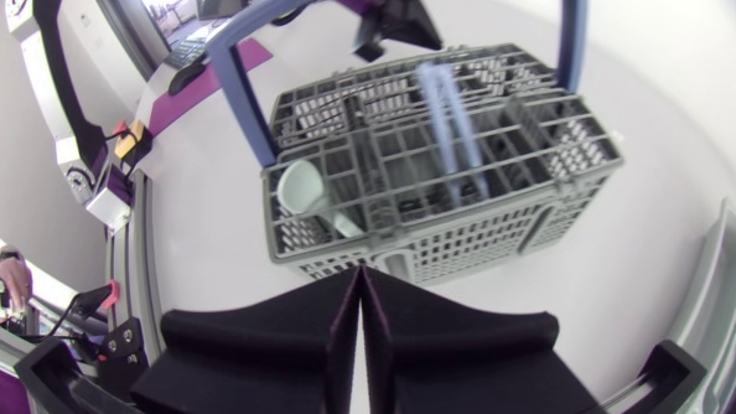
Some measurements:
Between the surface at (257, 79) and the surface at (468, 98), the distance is 460 millimetres.
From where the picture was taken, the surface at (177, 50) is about 829 millimetres away.
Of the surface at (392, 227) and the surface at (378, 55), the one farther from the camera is the surface at (378, 55).
